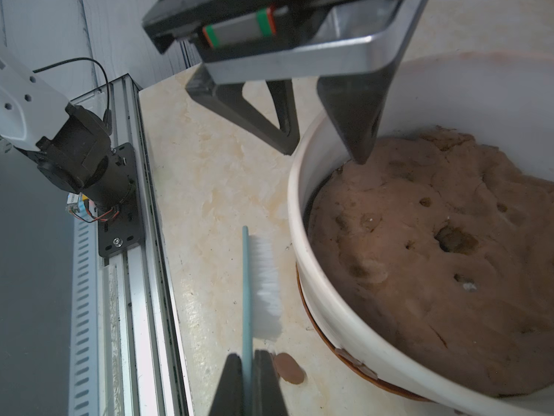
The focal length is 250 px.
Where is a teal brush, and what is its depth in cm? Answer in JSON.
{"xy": [262, 300], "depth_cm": 10.5}
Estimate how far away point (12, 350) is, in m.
0.341
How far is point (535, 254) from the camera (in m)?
0.150
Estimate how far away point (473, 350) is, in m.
0.137
